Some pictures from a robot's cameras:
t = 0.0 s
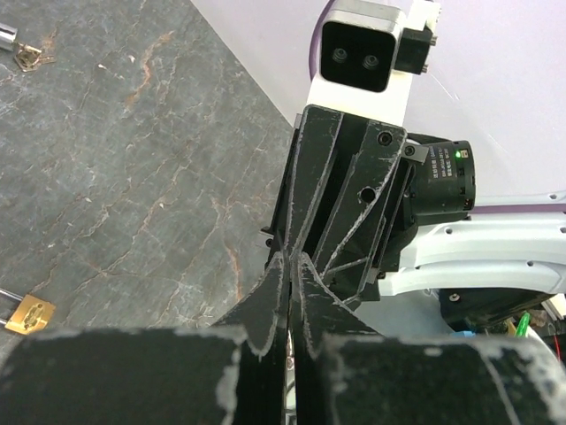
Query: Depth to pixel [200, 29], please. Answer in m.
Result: approximately 0.613 meters
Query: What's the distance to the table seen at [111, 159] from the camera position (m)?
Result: approximately 0.432 meters
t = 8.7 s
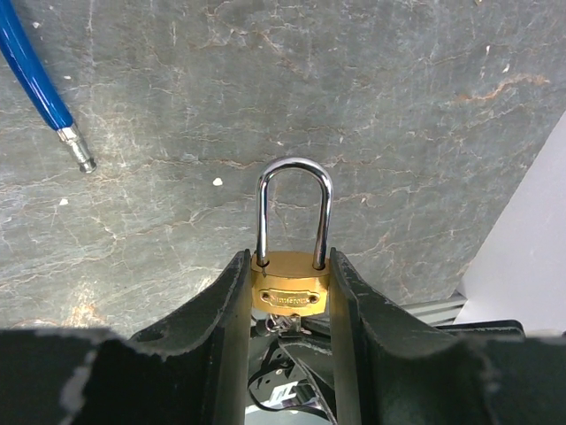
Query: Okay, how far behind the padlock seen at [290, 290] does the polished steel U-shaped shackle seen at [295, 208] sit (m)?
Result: approximately 0.231 meters
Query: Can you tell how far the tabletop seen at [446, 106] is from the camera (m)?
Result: approximately 0.370 meters
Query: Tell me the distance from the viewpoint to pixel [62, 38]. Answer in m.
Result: approximately 0.193 meters
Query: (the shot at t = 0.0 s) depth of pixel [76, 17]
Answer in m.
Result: approximately 0.472 meters
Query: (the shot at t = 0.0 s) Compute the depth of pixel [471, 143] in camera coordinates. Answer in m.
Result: approximately 0.611 meters
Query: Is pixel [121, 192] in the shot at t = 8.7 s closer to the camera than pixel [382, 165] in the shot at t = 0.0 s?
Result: no
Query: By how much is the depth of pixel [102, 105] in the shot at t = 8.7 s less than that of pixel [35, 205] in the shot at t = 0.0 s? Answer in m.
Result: 0.148 meters
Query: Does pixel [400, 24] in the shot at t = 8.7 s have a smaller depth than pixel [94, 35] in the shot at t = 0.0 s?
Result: yes
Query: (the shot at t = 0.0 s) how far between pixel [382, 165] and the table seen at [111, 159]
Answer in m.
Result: approximately 0.340 meters
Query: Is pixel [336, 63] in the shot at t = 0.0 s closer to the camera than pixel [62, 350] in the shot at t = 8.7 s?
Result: no
